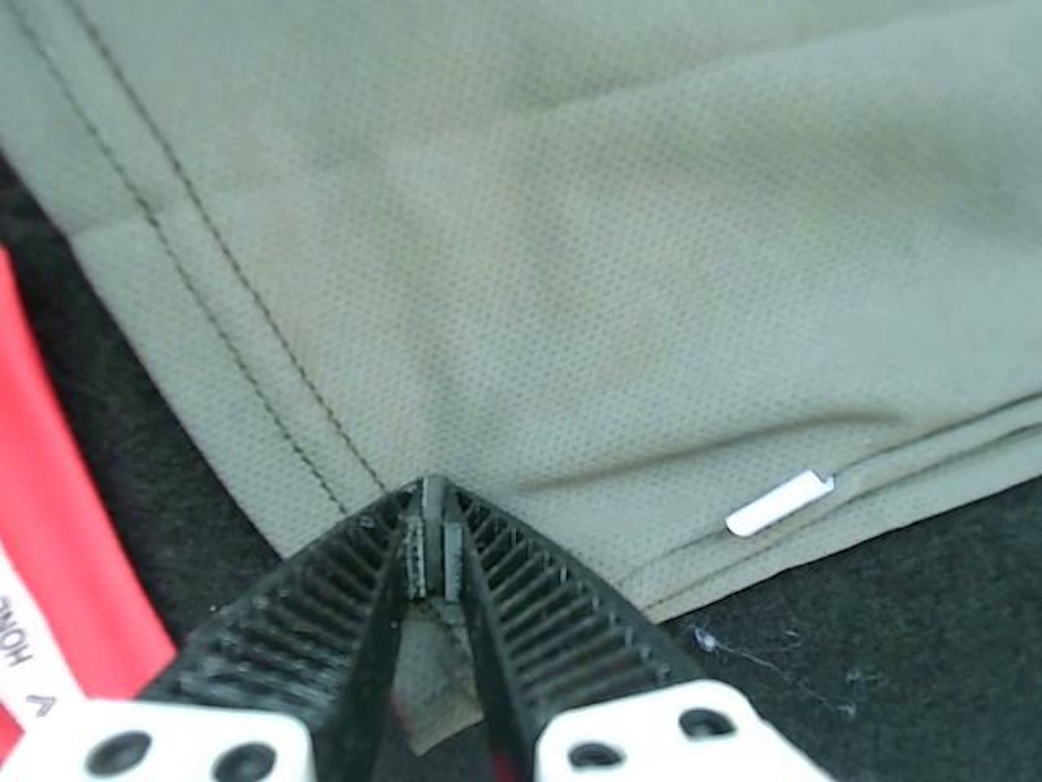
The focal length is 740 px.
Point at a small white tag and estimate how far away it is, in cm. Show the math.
Location: (780, 504)
Endpoints: (730, 531), (825, 477)
Size in the image = sqrt((825 - 730)**2 + (531 - 477)**2) = 109 px
Actual size ~ 2.2 cm
Distance = focal length * actual size / size in the image = 740 * 2.2 / 109 = 14.9 cm
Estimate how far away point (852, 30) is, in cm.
14.2
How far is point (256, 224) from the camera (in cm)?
13.6
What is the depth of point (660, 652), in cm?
9.9
